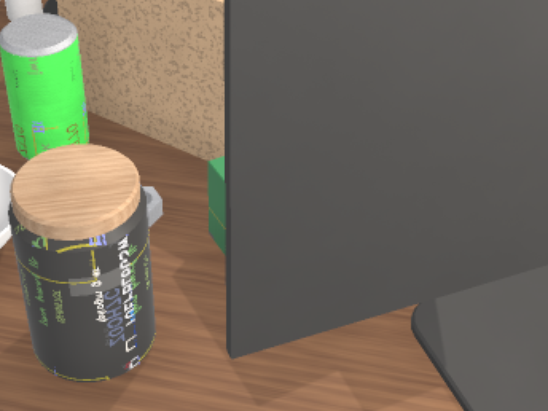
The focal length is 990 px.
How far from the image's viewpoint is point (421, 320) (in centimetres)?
74.4

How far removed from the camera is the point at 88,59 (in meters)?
0.905

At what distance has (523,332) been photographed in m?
0.739

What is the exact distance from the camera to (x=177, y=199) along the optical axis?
0.854 meters

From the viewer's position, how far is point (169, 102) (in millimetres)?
878

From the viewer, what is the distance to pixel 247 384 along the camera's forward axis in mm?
709

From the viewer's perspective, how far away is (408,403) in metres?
0.700
